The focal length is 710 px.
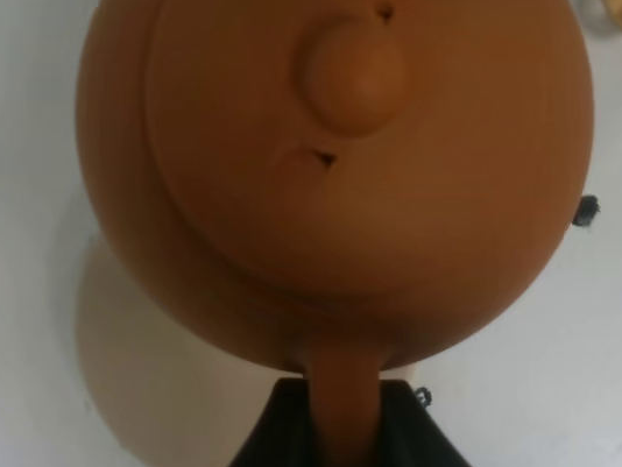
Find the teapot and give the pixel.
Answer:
(333, 149)

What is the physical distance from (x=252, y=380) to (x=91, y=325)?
0.194 ft

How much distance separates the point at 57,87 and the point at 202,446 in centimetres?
13.4

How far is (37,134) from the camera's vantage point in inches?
9.90

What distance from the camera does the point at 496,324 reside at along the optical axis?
0.224 metres

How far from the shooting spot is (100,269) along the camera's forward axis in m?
0.244

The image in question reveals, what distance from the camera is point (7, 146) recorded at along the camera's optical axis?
253 mm

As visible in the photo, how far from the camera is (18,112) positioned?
253 millimetres

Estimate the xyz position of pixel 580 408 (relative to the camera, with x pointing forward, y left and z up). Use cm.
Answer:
(21.9, -8.3, -5.4)

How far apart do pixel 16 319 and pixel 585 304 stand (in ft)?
0.622

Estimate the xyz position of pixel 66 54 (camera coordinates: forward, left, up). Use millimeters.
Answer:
(253, 86, 63)

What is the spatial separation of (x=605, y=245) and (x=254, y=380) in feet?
0.390

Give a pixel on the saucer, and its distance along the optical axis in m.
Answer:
[141,383], 0.241 m

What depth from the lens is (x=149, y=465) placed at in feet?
0.790

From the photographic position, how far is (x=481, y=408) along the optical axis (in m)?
0.224

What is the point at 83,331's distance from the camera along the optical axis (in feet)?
0.806
